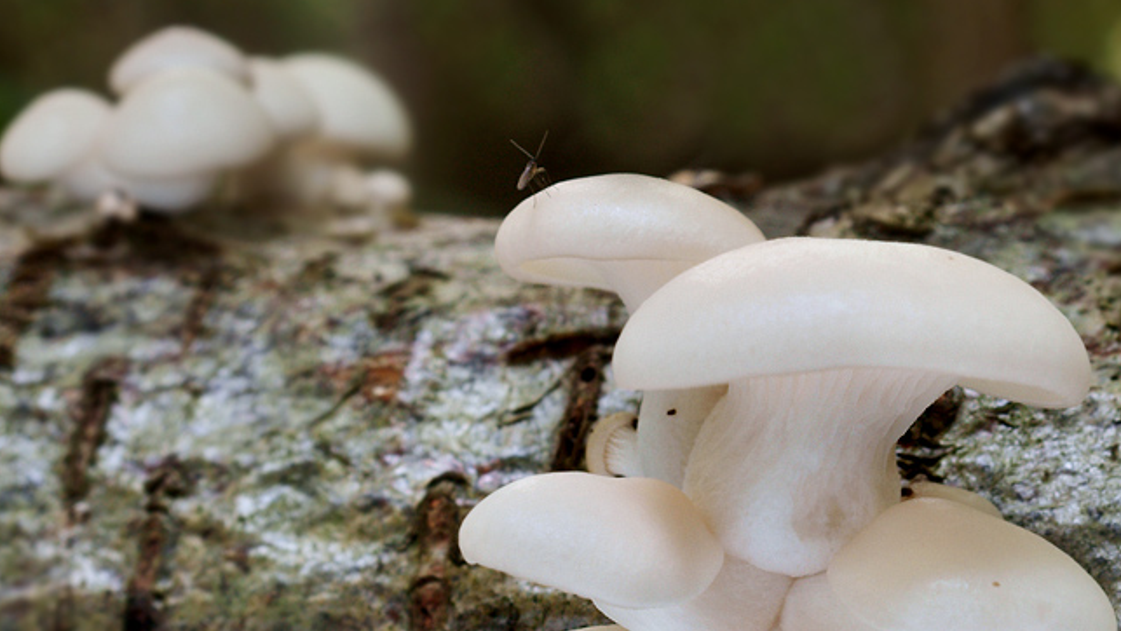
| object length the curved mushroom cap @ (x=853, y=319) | 5.6 cm |
